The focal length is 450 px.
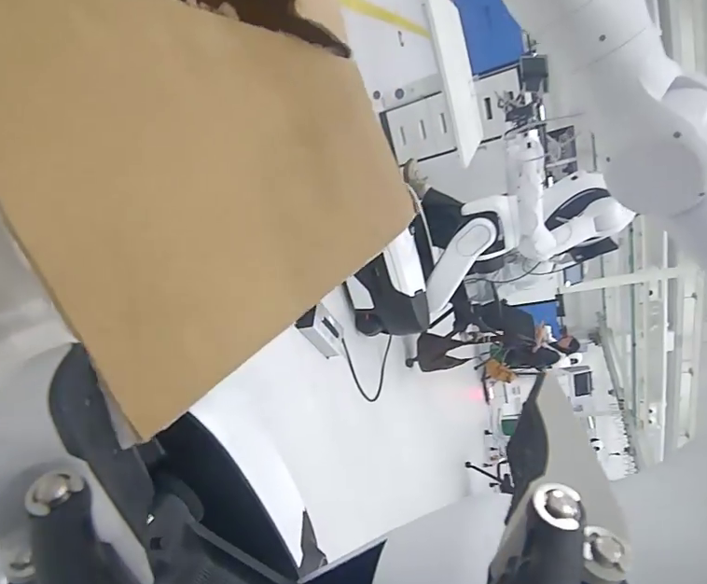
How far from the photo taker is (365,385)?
2.276 m

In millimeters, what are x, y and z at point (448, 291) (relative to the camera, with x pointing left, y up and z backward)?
(-445, -3, -2176)

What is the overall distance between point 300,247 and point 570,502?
15.2 centimetres

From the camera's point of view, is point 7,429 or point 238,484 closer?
point 7,429

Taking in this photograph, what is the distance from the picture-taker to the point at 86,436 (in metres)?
0.083

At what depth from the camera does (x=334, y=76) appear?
0.952ft

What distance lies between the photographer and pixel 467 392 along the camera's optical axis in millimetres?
4445

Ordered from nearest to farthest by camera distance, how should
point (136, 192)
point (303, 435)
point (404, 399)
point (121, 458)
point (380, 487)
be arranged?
point (121, 458), point (136, 192), point (303, 435), point (380, 487), point (404, 399)

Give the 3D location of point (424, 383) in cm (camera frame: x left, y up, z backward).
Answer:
(-51.3, -65.9, -319.4)

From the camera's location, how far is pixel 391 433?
248.3 centimetres

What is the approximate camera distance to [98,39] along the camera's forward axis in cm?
12.7

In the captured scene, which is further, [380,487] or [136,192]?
[380,487]

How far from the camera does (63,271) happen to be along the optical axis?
0.100m

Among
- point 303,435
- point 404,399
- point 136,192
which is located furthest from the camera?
point 404,399

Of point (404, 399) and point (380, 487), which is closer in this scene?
point (380, 487)

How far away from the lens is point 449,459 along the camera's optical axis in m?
3.540

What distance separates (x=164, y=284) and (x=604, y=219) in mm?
1902

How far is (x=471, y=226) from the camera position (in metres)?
2.043

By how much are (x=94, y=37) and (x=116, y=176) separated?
41 mm

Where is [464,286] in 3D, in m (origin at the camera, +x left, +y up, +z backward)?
(-0.576, 0.020, -2.424)

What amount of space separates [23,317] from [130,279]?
0.184 meters

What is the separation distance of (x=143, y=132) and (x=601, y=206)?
1908 millimetres

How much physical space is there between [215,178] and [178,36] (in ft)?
0.165
